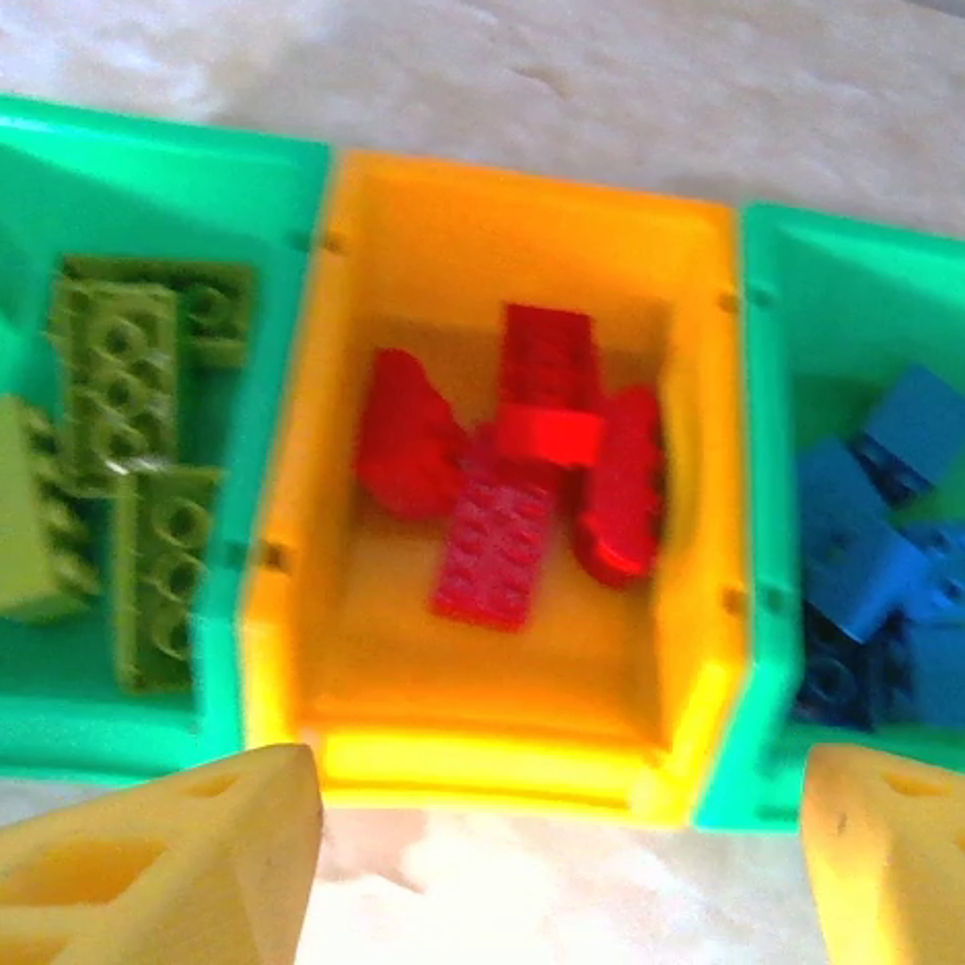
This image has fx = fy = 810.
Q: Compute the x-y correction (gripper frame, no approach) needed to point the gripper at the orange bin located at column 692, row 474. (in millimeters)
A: Right: 40mm / down: 30mm
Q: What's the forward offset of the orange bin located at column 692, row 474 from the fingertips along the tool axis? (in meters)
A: Roughly 0.148m
